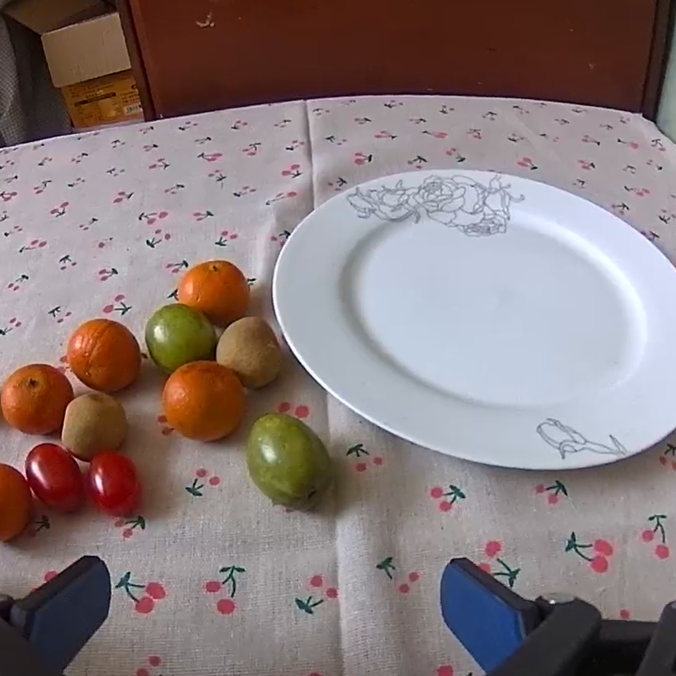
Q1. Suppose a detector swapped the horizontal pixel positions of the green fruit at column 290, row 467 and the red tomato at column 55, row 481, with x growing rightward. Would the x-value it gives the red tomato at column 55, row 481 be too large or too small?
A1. too large

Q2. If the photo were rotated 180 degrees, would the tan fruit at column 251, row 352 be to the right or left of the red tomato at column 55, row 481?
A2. left

